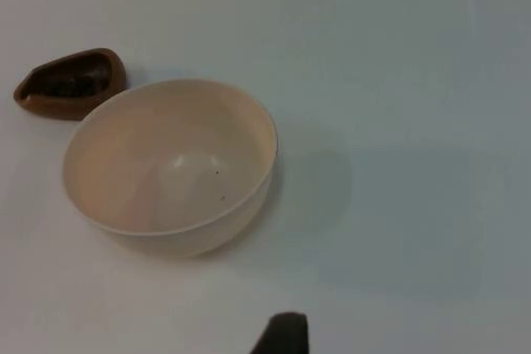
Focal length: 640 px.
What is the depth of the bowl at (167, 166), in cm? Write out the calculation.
Real size ~ 14.3 cm
Opposite edges: (80, 124), (266, 195)
Size in the image = sqrt((266 - 80)**2 + (195 - 124)**2) = 199 px
Distance = focal length * real size / size in the image = 640 * 14.3 / 199 = 46.0 cm
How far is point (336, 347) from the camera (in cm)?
41.2
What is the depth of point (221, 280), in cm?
44.7
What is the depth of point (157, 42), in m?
0.626
